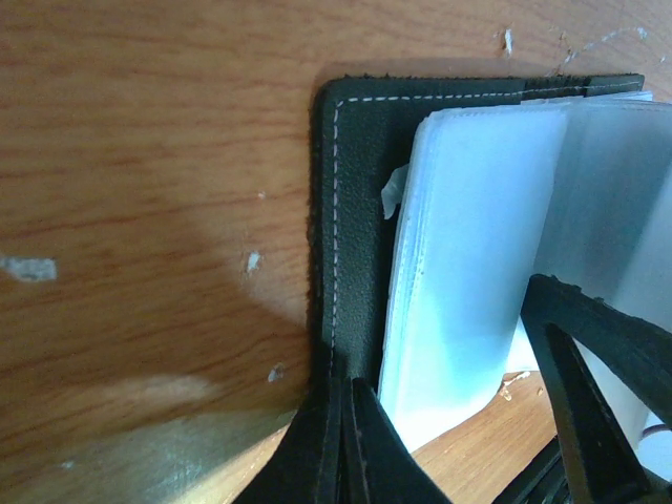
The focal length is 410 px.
<question>Of pixel (177, 252) and pixel (348, 393), which has the smaller depth? Answer in JSON.</question>
<answer>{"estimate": "pixel (177, 252)"}</answer>
<question>Of pixel (195, 458) and pixel (603, 473), which has the smaller depth? Answer in JSON.</question>
<answer>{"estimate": "pixel (195, 458)"}</answer>
<question>Of pixel (328, 104) and pixel (597, 382), which has the smaller depth? Answer in JSON.</question>
<answer>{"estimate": "pixel (328, 104)"}</answer>
